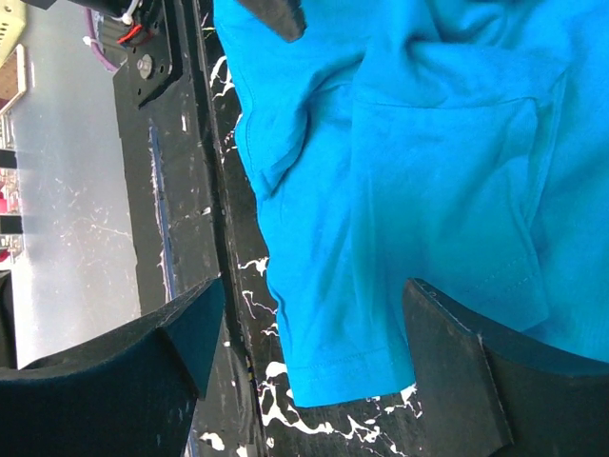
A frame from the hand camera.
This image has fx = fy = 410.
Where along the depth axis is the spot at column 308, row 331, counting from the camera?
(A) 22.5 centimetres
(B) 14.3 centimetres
A
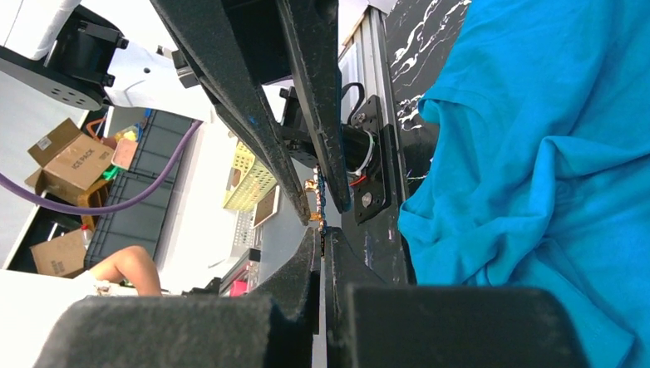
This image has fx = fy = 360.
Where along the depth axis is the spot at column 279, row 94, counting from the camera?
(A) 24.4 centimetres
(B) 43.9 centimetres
B
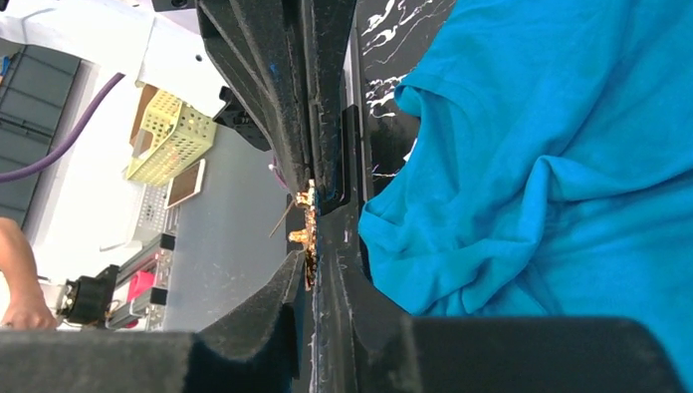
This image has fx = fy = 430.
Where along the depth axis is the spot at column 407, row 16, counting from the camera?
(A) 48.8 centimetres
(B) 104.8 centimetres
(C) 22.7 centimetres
A
